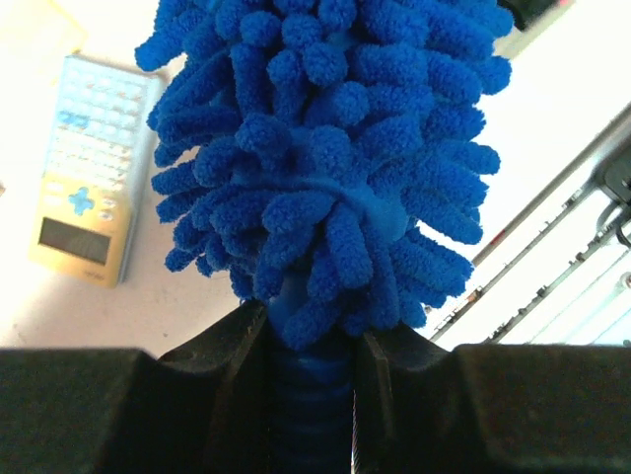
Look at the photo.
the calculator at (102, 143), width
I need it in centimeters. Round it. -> 8 cm
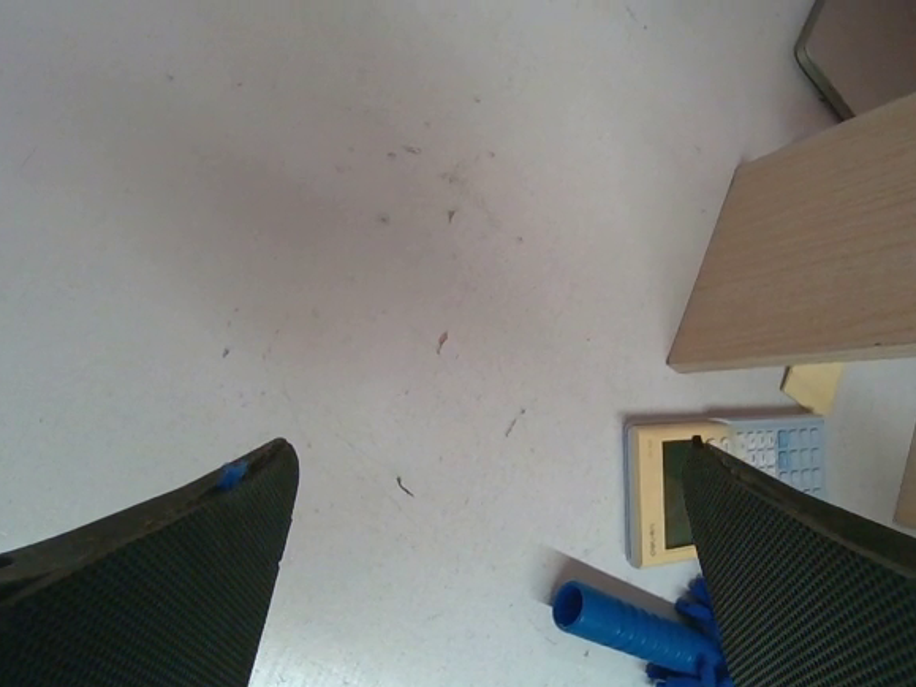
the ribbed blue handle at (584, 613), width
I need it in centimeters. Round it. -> 2 cm
